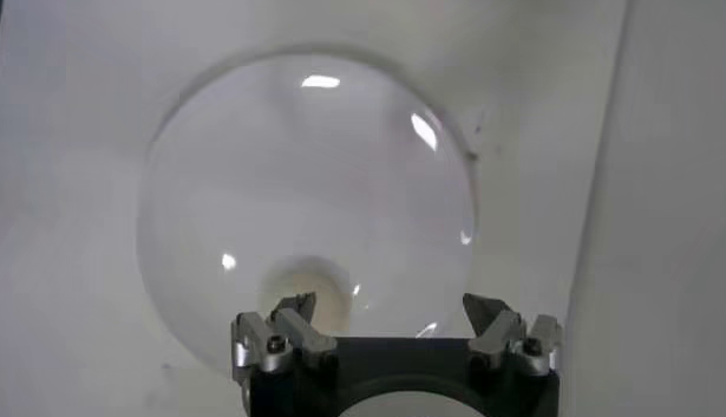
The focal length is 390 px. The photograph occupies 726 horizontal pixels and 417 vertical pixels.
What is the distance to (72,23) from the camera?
368mm

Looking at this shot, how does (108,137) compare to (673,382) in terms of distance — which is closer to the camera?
(673,382)

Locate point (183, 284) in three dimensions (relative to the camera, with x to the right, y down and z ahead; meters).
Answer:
(-0.173, 0.073, 0.380)

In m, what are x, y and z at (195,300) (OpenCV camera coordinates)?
(-0.163, 0.090, 0.383)

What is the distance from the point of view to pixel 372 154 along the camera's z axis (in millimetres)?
403

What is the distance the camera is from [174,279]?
14.83 inches

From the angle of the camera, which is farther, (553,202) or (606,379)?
(553,202)

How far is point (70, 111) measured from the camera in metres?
0.37

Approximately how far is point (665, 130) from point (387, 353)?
39.0 centimetres

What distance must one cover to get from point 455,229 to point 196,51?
1.044ft

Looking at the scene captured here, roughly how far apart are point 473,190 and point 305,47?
0.771 ft

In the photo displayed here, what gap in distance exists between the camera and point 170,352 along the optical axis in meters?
0.38

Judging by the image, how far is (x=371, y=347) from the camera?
15.4 cm

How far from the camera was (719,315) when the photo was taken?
0.30m

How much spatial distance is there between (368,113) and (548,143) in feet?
0.71

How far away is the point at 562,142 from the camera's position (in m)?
0.45

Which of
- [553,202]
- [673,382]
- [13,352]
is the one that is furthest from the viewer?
[553,202]

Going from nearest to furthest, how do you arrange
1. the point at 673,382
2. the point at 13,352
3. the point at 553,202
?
the point at 673,382
the point at 13,352
the point at 553,202

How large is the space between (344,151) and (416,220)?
0.10 meters

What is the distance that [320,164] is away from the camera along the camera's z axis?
39.9 centimetres

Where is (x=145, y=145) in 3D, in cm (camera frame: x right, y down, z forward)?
(-20.8, -6.0, 37.8)

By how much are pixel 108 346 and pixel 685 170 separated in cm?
56.3

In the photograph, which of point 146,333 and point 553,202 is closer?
point 146,333
